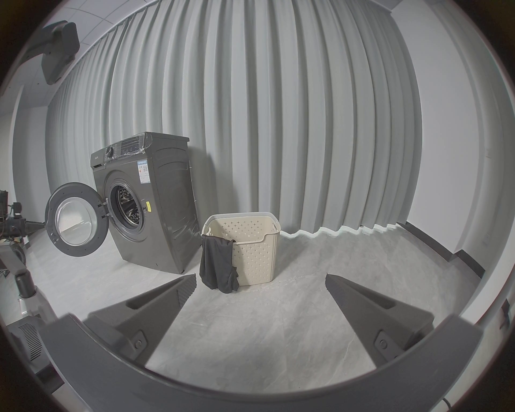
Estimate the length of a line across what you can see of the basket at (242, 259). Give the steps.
Actual size ≈ 42.3 cm
Edge pixels: (240, 213), (244, 285)
Size in the image = √((244 - 240)² + (285 - 213)²) = 72 px
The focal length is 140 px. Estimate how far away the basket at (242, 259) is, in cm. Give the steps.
Distance = focal length × actual size / size in the image = 140 × 42.3 / 72 = 82.2 cm
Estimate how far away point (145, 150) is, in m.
0.500
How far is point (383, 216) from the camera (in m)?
1.153
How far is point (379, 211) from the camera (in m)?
1.143
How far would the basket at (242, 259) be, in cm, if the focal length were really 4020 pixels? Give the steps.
Distance = focal length × actual size / size in the image = 4020 × 42.3 / 72 = 2361.8 cm
